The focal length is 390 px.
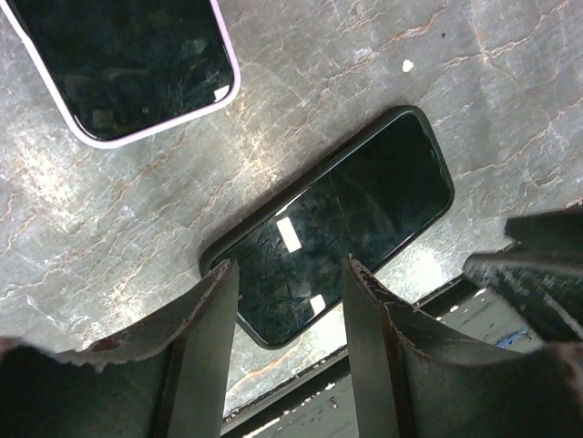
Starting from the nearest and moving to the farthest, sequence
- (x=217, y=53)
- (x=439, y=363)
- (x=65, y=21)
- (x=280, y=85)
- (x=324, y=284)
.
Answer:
(x=439, y=363) < (x=65, y=21) < (x=217, y=53) < (x=280, y=85) < (x=324, y=284)

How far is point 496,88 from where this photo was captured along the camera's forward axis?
0.25 meters

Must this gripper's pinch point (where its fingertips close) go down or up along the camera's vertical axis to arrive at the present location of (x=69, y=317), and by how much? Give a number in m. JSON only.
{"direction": "down", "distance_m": 0.028}

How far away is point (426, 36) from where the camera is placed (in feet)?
0.72

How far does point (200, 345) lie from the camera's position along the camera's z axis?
0.09m

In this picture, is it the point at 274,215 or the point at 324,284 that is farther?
the point at 324,284

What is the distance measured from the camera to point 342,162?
212 mm

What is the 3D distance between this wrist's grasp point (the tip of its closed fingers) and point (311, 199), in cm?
6.9

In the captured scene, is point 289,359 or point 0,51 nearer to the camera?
point 0,51

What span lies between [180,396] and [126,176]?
13.4 centimetres

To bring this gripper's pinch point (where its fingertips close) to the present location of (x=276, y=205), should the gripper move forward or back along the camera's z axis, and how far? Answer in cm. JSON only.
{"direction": "forward", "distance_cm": 5.7}

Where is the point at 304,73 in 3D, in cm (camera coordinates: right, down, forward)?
(0.7, -7.4, 19.9)

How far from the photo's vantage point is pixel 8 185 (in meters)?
0.17

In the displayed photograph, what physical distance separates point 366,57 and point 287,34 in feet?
0.15

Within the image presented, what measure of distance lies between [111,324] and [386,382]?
0.536 ft

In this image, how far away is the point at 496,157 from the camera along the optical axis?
0.26m

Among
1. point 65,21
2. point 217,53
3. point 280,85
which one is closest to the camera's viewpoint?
point 65,21

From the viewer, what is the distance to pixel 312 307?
8.96 inches

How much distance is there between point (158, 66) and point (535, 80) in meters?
0.24

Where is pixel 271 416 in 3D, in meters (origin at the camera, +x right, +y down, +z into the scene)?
(-0.013, 0.127, 0.251)

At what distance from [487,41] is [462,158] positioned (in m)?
0.07

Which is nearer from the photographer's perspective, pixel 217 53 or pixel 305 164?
pixel 217 53

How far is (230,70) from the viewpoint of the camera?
0.17 meters

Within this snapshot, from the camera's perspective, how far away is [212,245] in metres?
0.20

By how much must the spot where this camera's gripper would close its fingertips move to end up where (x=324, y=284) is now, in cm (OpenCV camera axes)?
(2.0, 1.8, 7.7)

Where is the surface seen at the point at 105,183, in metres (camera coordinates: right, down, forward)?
(-0.085, -0.016, 0.179)

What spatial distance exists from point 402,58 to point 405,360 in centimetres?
19.2
